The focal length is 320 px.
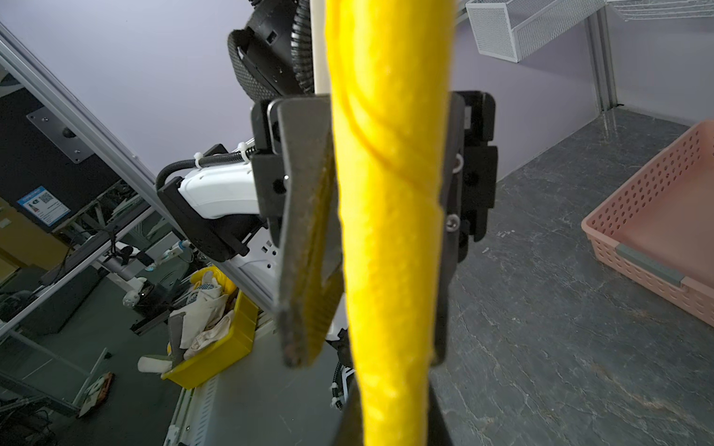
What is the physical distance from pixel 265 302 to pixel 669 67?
1.05 metres

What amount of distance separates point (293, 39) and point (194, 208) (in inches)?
11.08

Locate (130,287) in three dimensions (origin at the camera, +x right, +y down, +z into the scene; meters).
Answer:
(-0.806, 0.209, 1.254)

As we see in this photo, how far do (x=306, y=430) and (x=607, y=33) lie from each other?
102.1cm

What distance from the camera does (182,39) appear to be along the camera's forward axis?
0.60m

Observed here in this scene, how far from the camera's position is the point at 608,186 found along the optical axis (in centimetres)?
58.1

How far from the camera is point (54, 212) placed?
725mm

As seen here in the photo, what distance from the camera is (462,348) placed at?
0.54 m

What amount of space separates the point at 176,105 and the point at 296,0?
584mm

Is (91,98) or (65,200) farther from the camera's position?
(65,200)

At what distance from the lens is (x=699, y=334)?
1.224ft

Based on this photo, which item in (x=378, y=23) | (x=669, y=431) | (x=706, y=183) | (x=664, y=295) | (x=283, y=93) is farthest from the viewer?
(x=706, y=183)

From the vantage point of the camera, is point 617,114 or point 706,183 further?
point 617,114

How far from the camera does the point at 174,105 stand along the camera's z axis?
25.63 inches

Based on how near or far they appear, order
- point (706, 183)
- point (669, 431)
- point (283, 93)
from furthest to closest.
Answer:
1. point (706, 183)
2. point (669, 431)
3. point (283, 93)

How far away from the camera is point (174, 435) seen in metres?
0.80

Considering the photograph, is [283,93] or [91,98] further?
[91,98]

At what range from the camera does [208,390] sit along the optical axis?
0.84 metres

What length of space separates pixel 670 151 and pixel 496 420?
1.605 feet

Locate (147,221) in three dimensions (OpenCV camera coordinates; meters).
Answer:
(-0.491, -0.009, 0.808)

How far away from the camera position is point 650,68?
0.60 m

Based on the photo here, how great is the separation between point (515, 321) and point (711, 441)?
23.8cm

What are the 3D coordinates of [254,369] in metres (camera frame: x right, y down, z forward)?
(-0.234, 0.316, 0.804)
